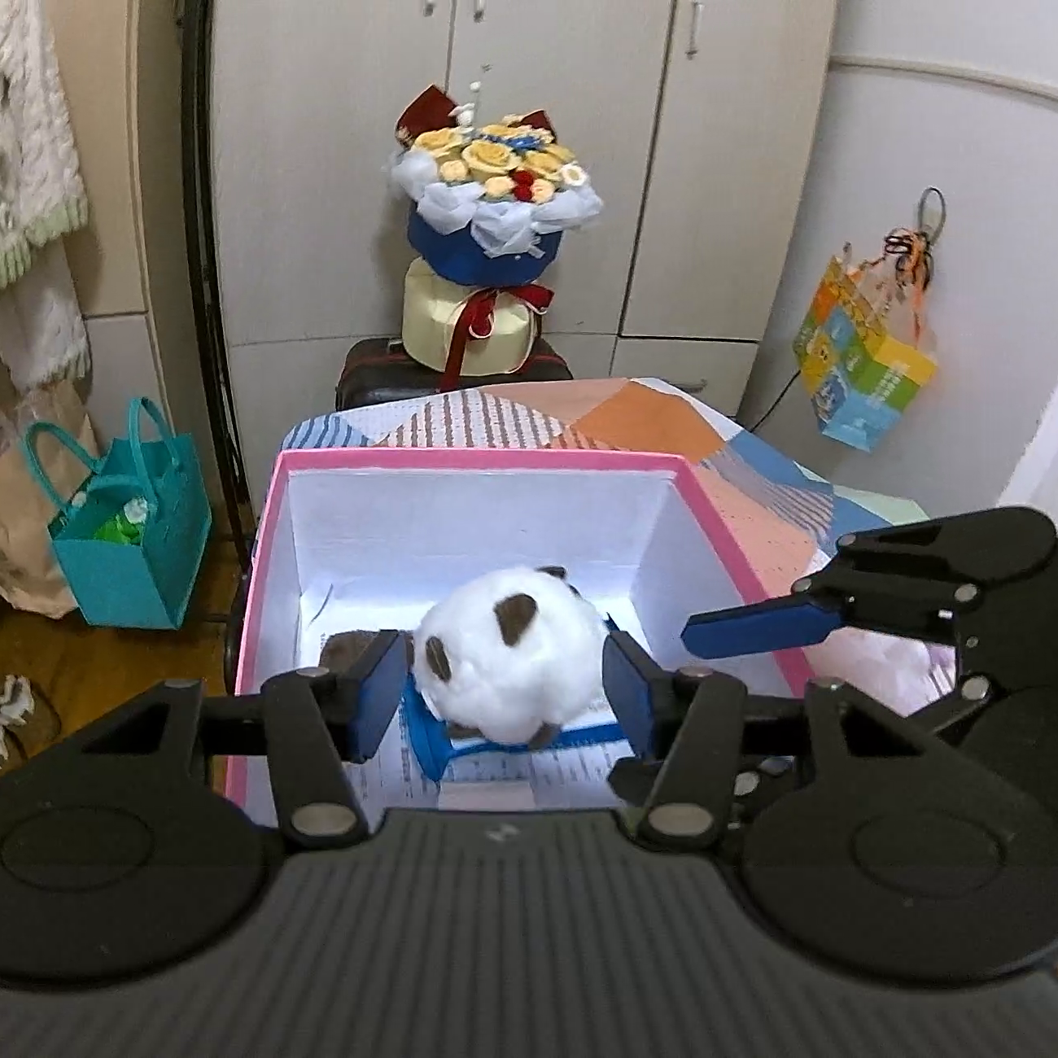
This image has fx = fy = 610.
Estimate the distance from the camera to the white round plush.
A) 226 mm B) 399 mm
Answer: A)
For a two-finger grasp, how wide is the white round plush?
A) 21 mm B) 80 mm C) 156 mm D) 41 mm
Answer: B)
